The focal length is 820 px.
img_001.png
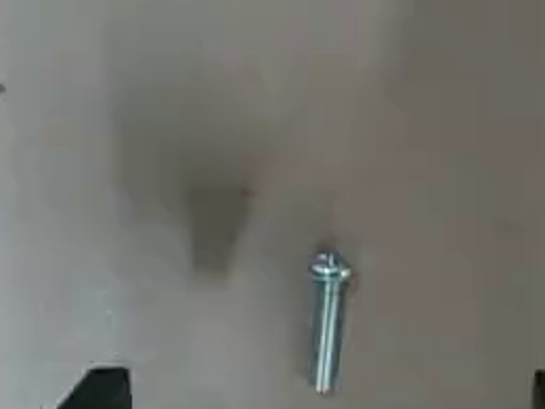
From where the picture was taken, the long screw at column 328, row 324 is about 19 centimeters away.
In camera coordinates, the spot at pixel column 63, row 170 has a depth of 19 centimeters.
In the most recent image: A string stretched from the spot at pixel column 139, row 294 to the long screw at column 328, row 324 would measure 4 centimeters.
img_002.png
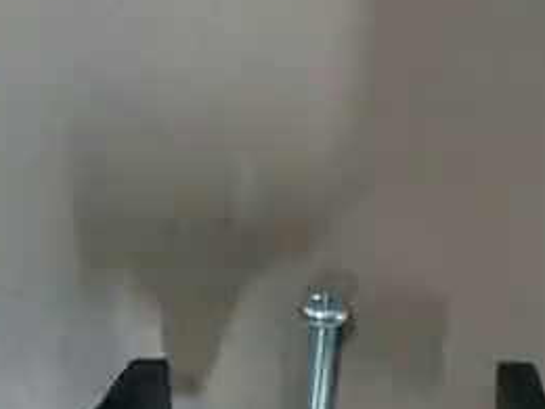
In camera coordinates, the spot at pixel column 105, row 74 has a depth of 15 centimeters.
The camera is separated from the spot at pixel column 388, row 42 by 15 centimeters.
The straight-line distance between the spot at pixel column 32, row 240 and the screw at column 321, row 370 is 6 centimeters.
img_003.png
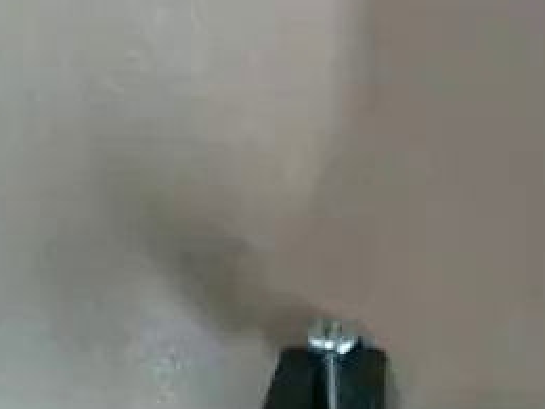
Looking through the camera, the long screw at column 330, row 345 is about 15 centimeters away.
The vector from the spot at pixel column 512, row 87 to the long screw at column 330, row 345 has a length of 6 centimeters.
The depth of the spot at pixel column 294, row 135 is 15 centimeters.
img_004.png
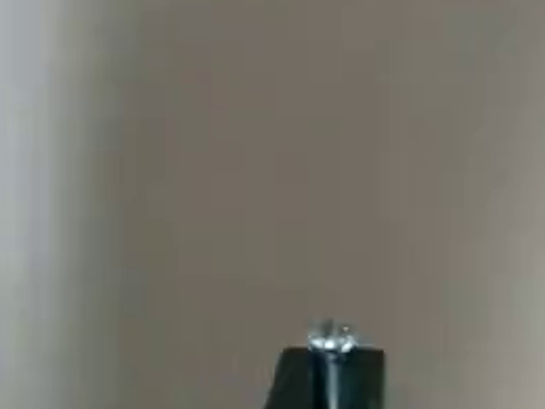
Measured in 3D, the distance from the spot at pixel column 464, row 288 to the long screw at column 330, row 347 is 19 centimeters.
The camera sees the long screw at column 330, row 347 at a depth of 15 centimeters.
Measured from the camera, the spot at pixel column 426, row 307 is 33 centimeters away.
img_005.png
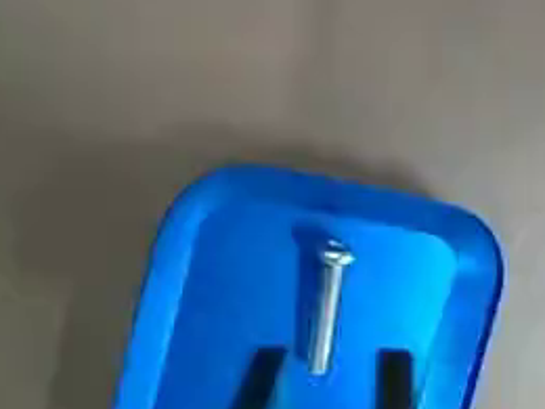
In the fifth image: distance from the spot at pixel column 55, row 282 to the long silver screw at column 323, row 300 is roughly 6 centimeters
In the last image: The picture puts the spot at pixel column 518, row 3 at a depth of 20 centimeters.
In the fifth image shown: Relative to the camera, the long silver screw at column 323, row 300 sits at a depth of 19 centimeters.
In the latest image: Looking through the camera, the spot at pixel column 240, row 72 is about 19 centimeters away.
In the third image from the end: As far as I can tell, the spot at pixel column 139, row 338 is 16 centimeters from the camera.
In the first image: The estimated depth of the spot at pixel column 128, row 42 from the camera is 18 centimeters.
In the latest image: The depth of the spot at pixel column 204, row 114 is 19 centimeters.
